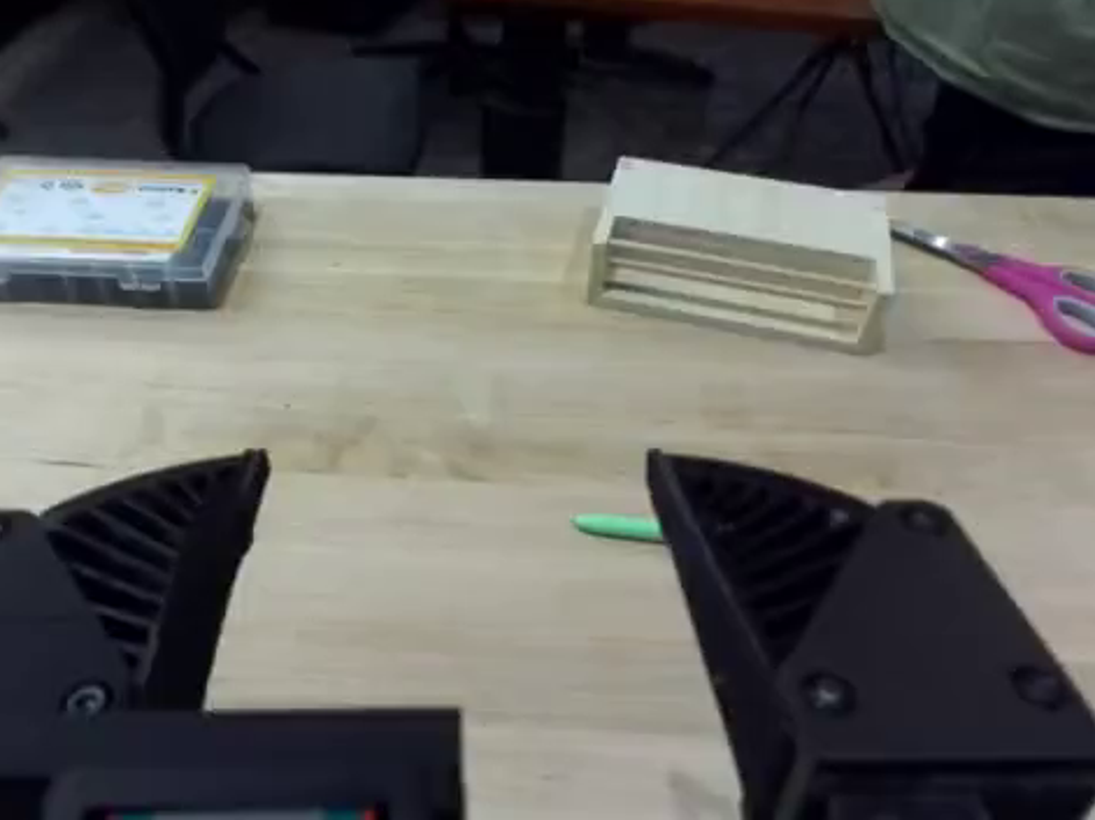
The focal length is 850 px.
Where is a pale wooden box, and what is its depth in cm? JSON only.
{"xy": [742, 249], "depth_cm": 55.0}
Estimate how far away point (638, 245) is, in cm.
56.1
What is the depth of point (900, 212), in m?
0.659
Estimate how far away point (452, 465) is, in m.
0.478
